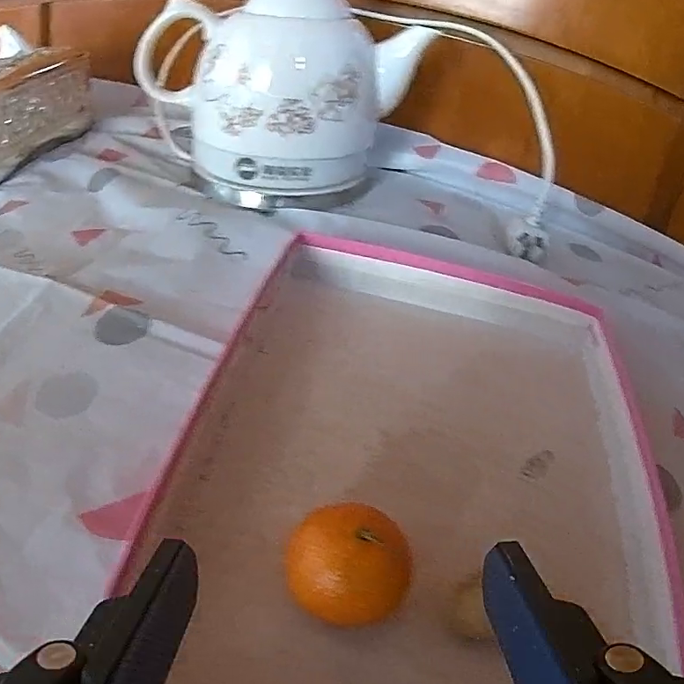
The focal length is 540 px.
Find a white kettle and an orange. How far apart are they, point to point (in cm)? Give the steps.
White kettle: at (290, 90), depth ≈ 32.7 cm
Orange: at (349, 559), depth ≈ 15.4 cm
Gap in the image plane ≈ 26.4 cm
Depth gap = 32.7 − 15.4 = 17.3 cm
Total distance = √(gap in the image plane² + depth gap²) = √(26.4² + 17.3²) = 31.6 cm
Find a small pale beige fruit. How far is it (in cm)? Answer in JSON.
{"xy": [467, 619], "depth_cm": 17.1}
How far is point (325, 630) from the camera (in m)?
0.169
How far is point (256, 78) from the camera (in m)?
0.324
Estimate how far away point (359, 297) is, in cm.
30.8
